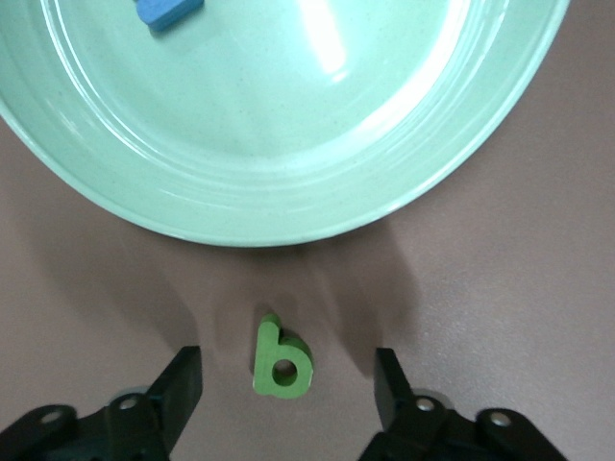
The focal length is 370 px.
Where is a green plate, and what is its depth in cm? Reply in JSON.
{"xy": [288, 191], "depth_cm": 13.6}
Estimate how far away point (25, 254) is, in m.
0.159
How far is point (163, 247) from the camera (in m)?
0.154
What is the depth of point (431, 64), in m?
0.131
